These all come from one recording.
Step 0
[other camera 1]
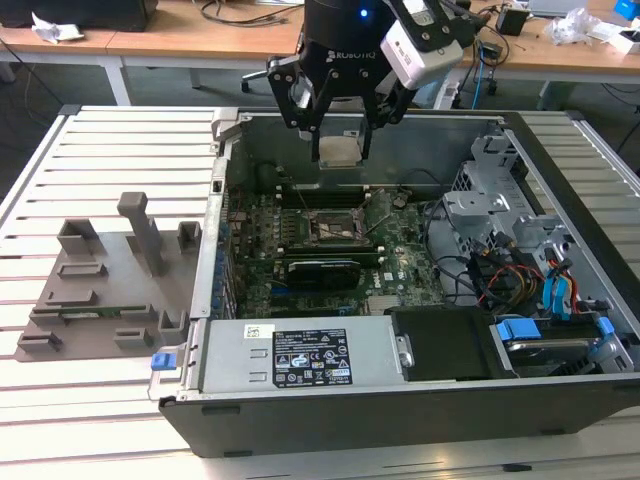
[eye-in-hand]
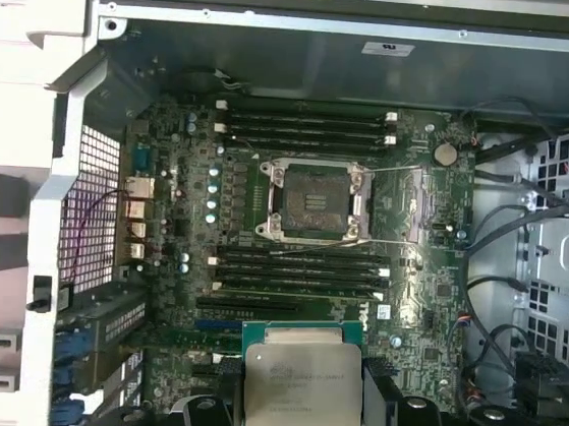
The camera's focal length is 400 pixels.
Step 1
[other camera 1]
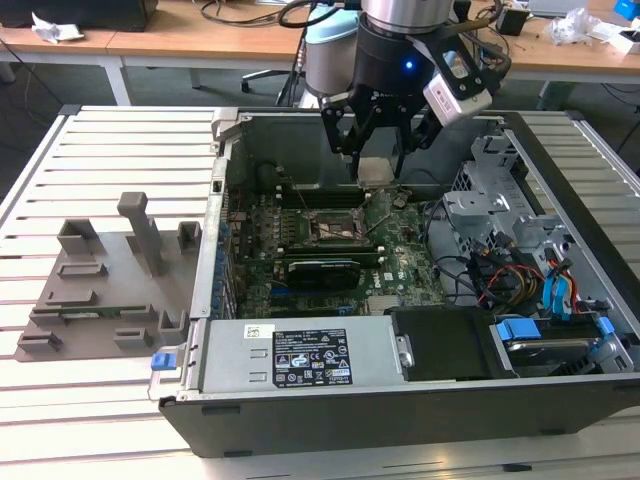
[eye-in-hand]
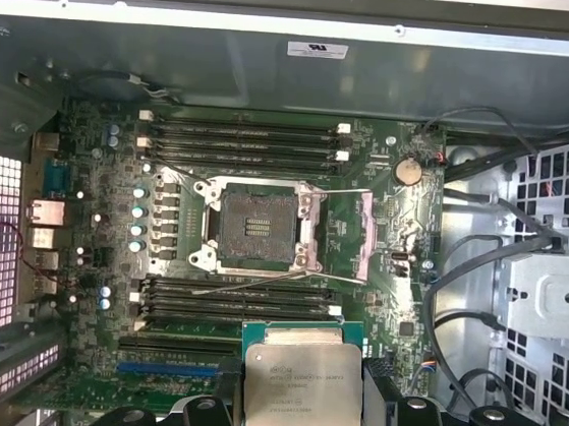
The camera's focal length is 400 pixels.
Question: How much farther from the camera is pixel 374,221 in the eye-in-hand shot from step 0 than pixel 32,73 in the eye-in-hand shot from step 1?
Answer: 13.3 cm

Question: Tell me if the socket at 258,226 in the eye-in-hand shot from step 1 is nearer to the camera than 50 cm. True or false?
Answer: true

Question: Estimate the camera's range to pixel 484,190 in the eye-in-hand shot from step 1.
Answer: 33.7 cm

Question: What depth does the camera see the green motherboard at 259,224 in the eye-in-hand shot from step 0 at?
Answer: 36.2 cm

